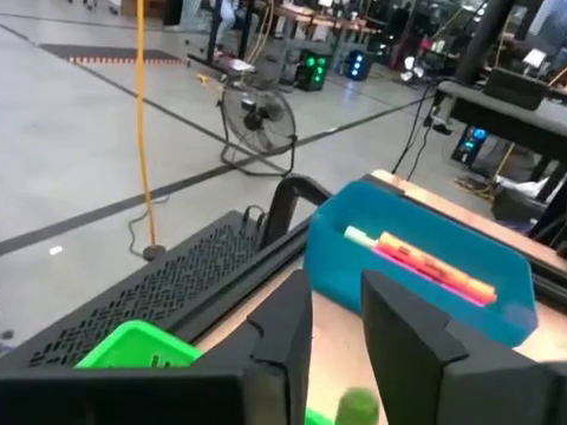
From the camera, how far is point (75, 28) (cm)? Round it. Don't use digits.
Four hundred fourteen centimetres
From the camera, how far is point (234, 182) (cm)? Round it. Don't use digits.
Two hundred twenty-three centimetres
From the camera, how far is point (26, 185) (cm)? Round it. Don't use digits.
One hundred seventy-two centimetres
